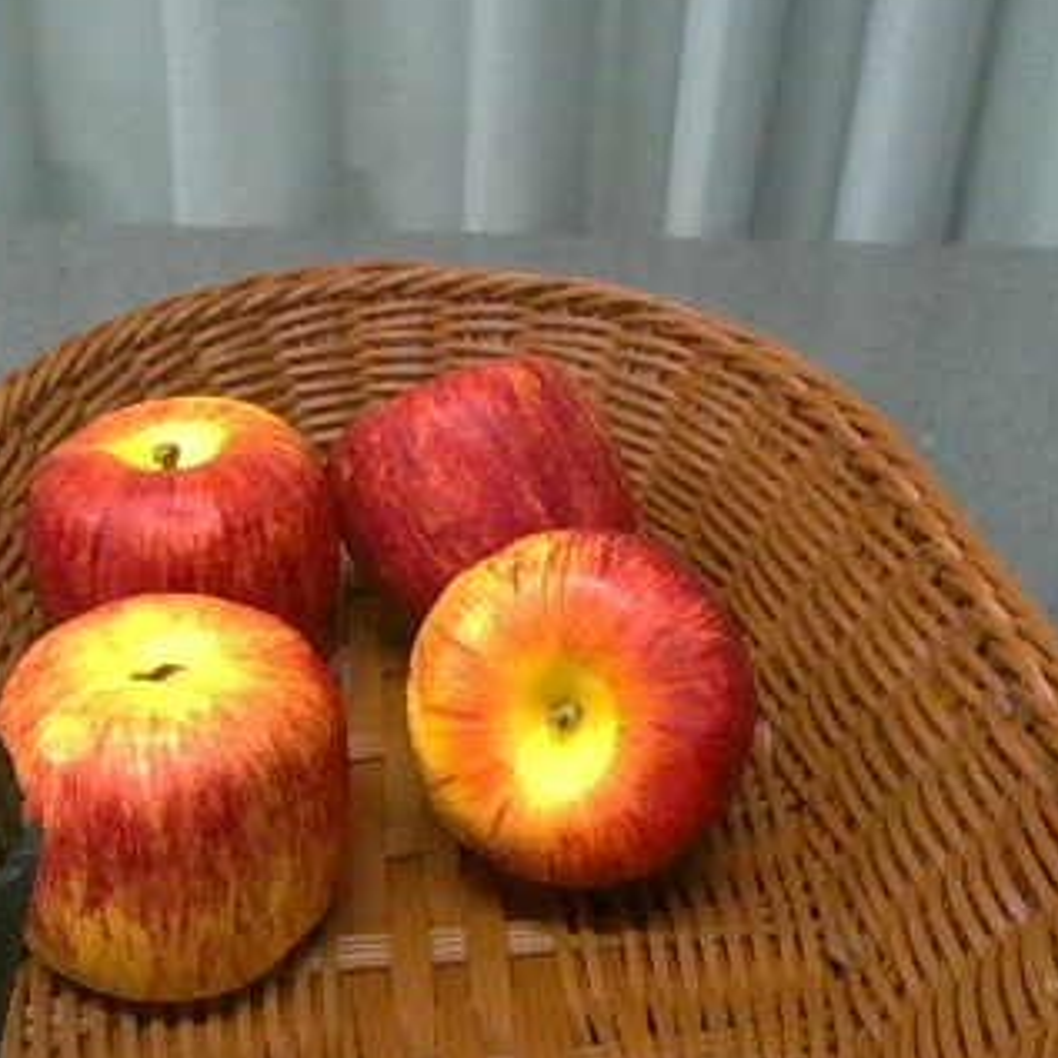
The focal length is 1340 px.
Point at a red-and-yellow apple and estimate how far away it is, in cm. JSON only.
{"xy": [178, 495], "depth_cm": 28.7}
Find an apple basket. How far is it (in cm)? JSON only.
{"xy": [869, 1029], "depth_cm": 24.3}
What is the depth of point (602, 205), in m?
0.669
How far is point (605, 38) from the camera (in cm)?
63.3
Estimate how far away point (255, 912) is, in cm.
23.2
